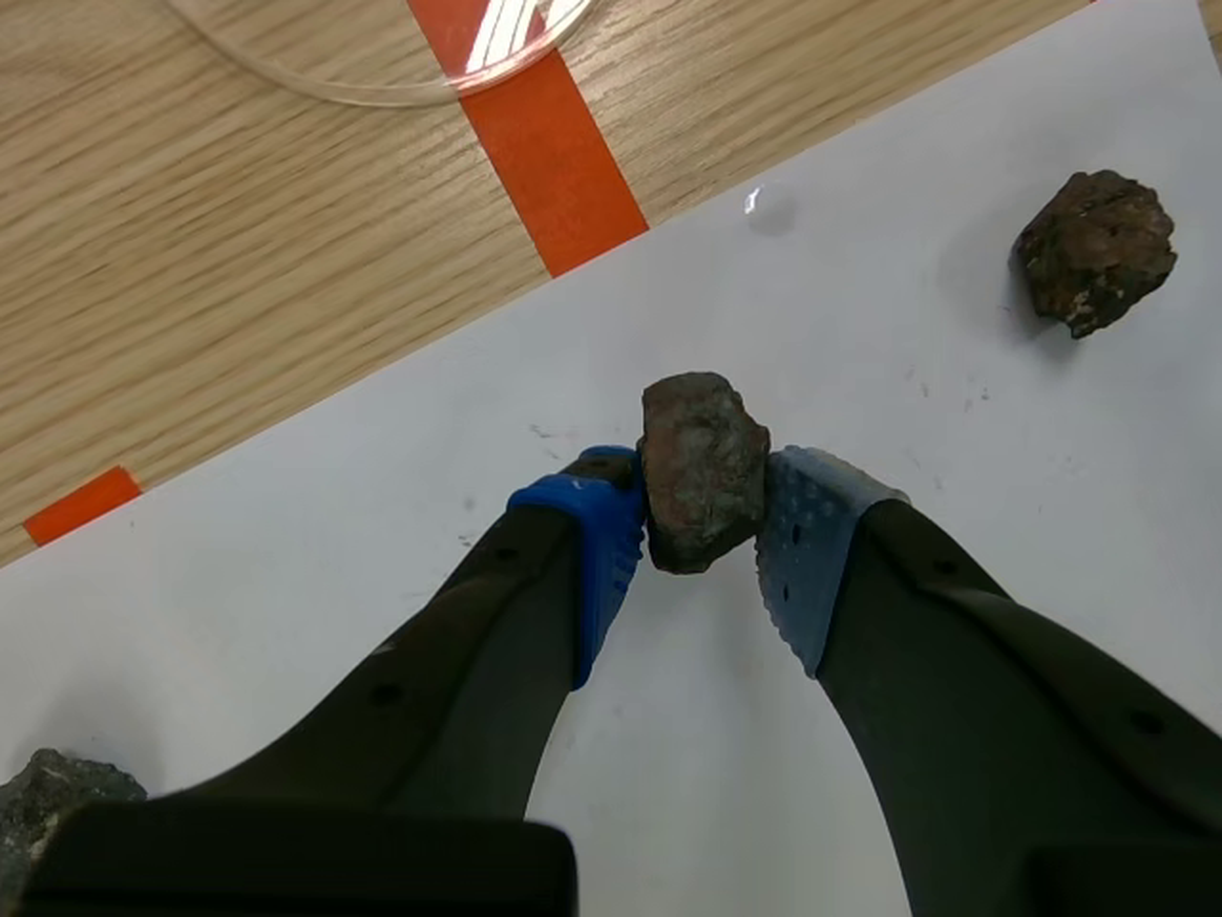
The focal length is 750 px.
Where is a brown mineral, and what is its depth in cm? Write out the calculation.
Pixel: (705, 469)
Opposite edges: (704, 373), (704, 572)
Size in pixels = 572 − 373 = 199 px
True size ≈ 3.4 cm
Distance from the camera = focal length × true size ÷ size in pixels = 750 × 3.4 ÷ 199 = 12.8 cm
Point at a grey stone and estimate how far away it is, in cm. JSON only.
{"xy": [48, 805], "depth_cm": 12.0}
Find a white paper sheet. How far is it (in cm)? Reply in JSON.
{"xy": [898, 325], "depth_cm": 13.9}
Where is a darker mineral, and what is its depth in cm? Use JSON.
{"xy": [1093, 251], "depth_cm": 12.5}
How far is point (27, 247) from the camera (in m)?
0.123
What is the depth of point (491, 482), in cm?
13.4
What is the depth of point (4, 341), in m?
0.123
